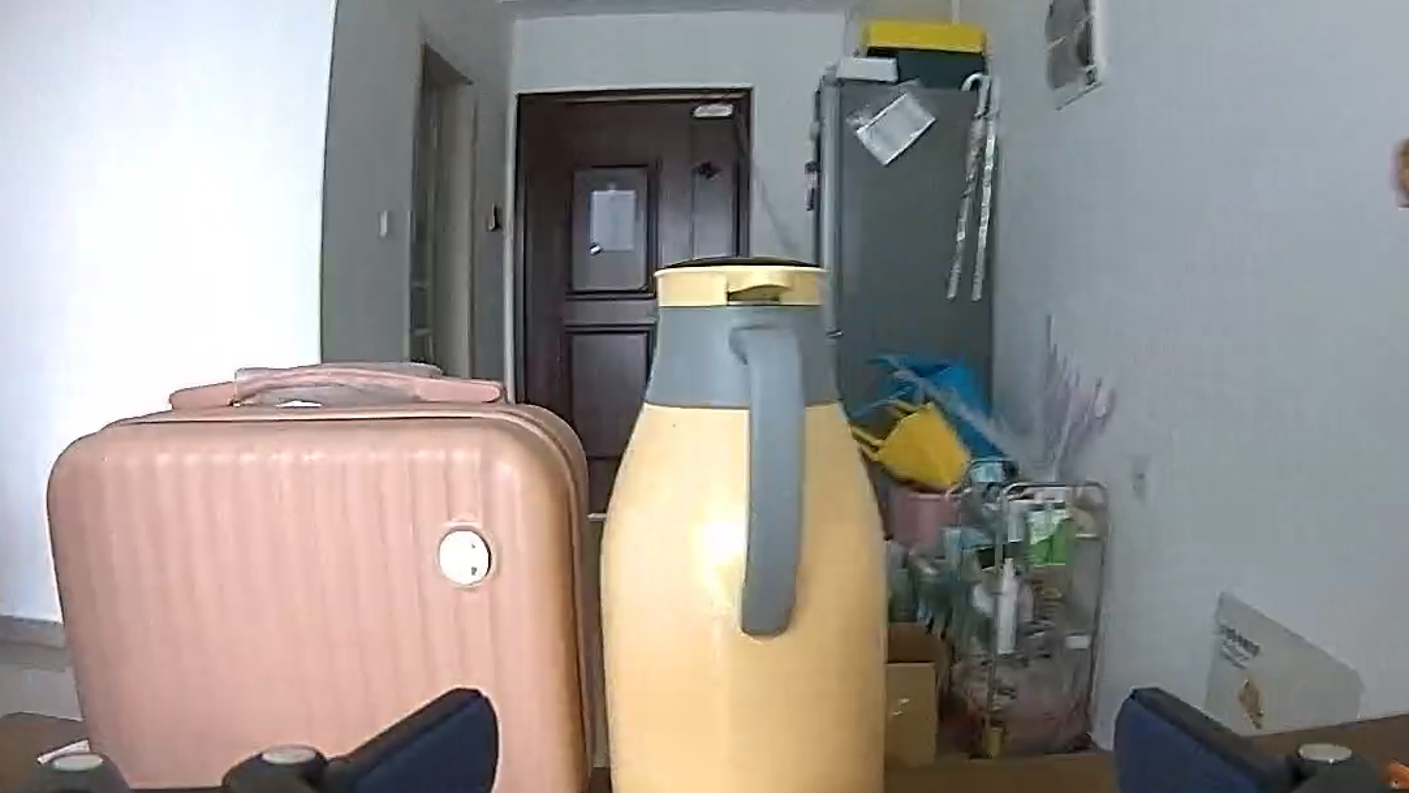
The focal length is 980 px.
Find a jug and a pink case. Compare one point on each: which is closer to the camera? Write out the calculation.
Jug: pixel (746, 576), depth ≈ 38.3 cm
Pink case: pixel (254, 582), depth ≈ 42.4 cm
Comparison: 38.3 < 42.4
Answer: jug
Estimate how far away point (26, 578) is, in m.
2.44
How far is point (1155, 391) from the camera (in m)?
1.85
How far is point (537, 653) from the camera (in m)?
0.45
